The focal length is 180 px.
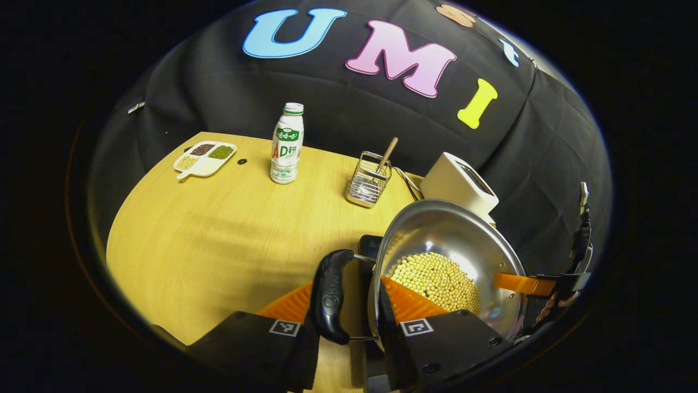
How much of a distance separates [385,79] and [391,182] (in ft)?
1.36

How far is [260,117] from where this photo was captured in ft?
1.67

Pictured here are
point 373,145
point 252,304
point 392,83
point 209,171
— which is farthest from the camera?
point 373,145

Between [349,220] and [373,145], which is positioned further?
[373,145]

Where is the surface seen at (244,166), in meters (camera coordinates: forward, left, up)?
(0.391, 0.275, 0.099)

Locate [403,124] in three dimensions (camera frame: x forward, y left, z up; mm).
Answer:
(596, -213, 334)

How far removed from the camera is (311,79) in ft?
1.45

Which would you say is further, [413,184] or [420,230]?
[413,184]

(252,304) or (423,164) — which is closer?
(252,304)

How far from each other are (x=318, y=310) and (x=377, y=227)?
0.30 meters

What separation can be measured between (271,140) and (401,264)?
0.63 meters

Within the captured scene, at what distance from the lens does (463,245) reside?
23.6 centimetres

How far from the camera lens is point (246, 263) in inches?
8.84

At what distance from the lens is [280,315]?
7.4 centimetres

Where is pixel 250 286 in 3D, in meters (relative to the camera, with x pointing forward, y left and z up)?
(0.199, 0.146, -0.146)

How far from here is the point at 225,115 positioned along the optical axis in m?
0.46

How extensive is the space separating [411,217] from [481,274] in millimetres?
196

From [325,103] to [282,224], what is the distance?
1.584ft

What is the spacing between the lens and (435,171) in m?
0.47

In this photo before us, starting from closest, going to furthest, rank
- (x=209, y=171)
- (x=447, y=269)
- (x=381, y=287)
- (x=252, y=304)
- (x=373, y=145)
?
(x=381, y=287)
(x=252, y=304)
(x=447, y=269)
(x=209, y=171)
(x=373, y=145)

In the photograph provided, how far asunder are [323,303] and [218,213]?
30.3 cm

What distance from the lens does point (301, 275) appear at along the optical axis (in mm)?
244

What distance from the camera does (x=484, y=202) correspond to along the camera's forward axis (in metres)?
0.31
